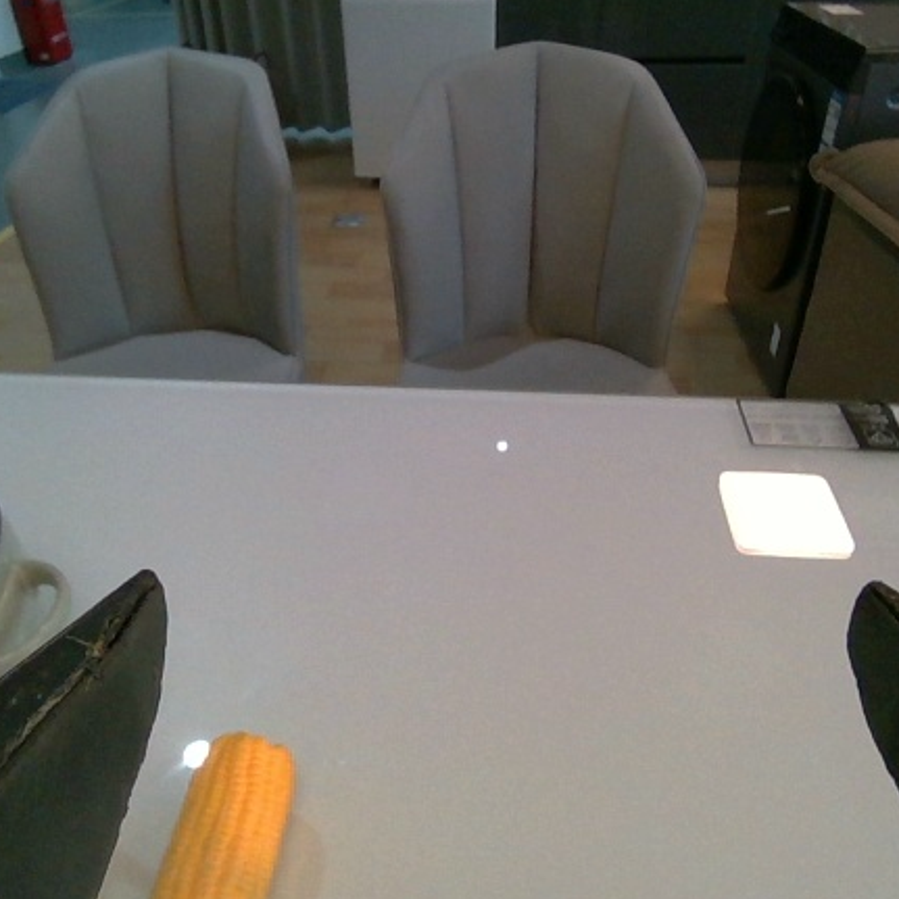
(1) How far must the end effector move forward until its tips are level with the corn near (217, 868)?
A. 5.2 cm
B. 8.4 cm
C. 3.2 cm
D. 13.7 cm
Solution: D
(2) For a straight-on approach to the corn near (217, 868), what lateral and vertical repositioning does the gripper need first?
A. right 10.5 cm, then down 27.9 cm
B. left 10.5 cm, then up 27.9 cm
C. left 10.5 cm, then down 27.9 cm
D. right 10.5 cm, then up 27.9 cm
Solution: C
